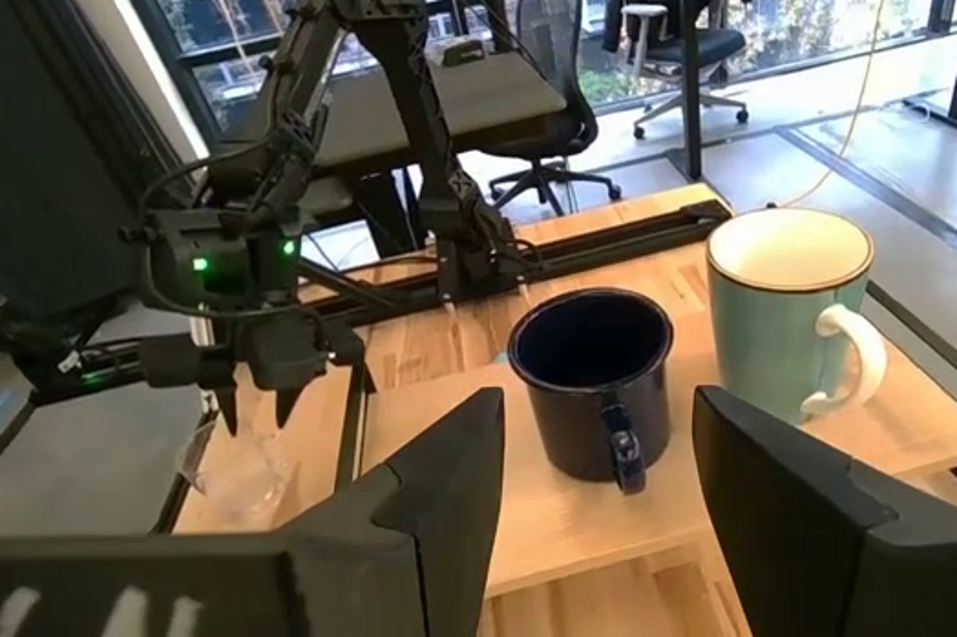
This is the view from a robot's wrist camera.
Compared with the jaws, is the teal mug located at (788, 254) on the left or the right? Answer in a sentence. That's right.
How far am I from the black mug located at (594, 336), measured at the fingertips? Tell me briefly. Looks like 30.4 cm.
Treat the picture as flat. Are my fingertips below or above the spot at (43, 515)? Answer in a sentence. The fingertips appear above the spot at (43, 515) in the picture.
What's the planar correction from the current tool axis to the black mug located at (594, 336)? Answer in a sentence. The gripper should go 2.1 cm right and 10.7 cm down.
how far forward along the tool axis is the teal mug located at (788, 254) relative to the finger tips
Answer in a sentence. I'd say 24.3 cm.
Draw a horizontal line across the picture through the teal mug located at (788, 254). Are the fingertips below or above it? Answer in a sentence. In the picture, the fingertips are below the teal mug located at (788, 254).
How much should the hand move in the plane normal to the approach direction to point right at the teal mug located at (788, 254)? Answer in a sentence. The in-plane displacement from the gripper axis to the teal mug located at (788, 254) amounts to 13.1 cm right and 3.7 cm down.
